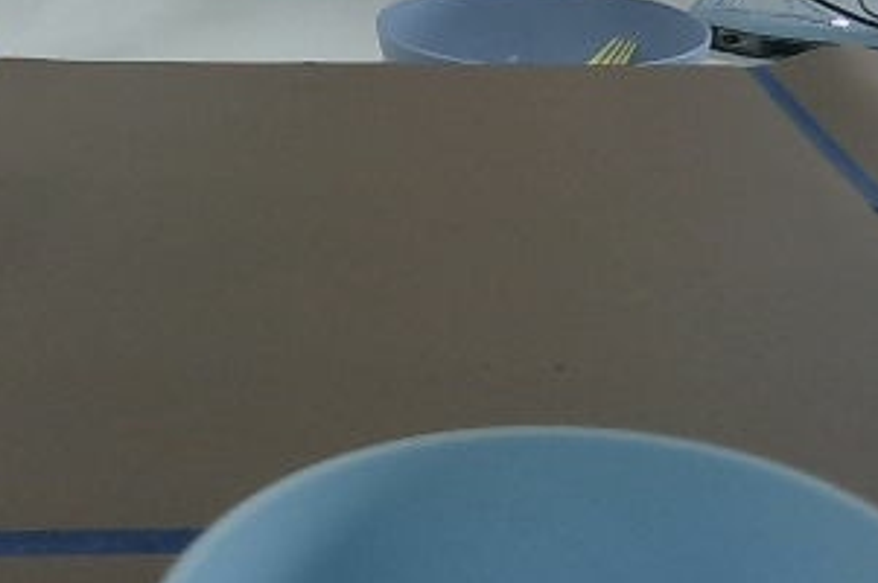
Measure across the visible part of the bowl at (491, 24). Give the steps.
Physical span ≈ 19.7 cm
Opposite edges: (377, 26), (707, 26)
Span in pixels = 707 - 377 = 330 px
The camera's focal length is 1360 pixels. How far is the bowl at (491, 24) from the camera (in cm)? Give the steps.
Depth = focal length · physical span / span in pixels = 1360 · 19.7 / 330 = 81.2 cm
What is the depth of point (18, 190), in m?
0.523
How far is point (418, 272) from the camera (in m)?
0.463
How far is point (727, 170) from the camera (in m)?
0.559
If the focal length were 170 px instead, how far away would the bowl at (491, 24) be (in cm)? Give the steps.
Depth = focal length · physical span / span in pixels = 170 · 19.7 / 330 = 10.1 cm
